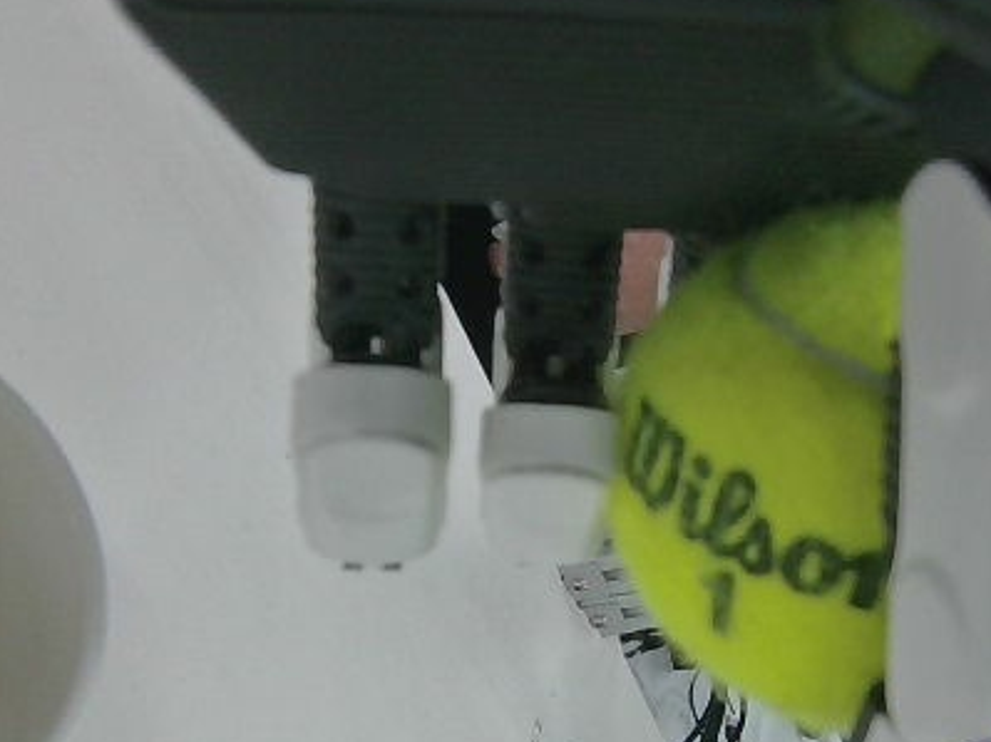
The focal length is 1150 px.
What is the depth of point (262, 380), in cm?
44.1
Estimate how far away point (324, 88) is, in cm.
8.5
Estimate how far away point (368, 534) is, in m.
0.128
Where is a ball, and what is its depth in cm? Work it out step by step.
Pixel: (786, 519)
Edges: (743, 695), (763, 229)
Apparent size = √((763 - 743)² + (695 - 229)²) = 466 px
Real size ≈ 4.1 cm
Depth = focal length × real size / apparent size = 1150 × 4.1 / 466 = 10.1 cm
